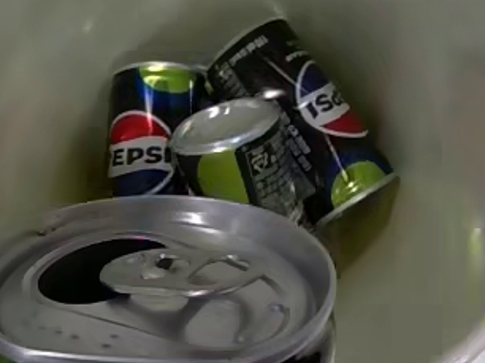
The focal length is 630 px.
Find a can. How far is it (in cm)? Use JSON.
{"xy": [333, 159], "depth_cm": 30.4}
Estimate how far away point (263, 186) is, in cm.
27.6
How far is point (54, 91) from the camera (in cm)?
29.1
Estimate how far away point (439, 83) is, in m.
0.258
